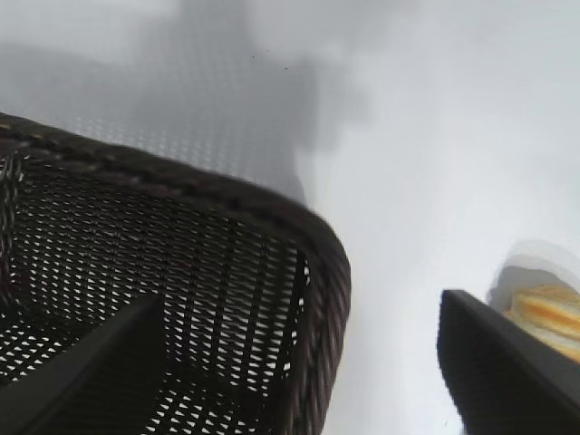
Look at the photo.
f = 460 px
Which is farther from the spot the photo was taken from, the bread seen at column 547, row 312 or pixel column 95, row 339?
bread seen at column 547, row 312

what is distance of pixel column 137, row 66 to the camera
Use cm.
35.8

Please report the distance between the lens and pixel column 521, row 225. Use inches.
11.9

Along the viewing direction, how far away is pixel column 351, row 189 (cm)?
32.3

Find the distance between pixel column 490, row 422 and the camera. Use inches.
3.7

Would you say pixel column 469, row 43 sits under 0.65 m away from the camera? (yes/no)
yes

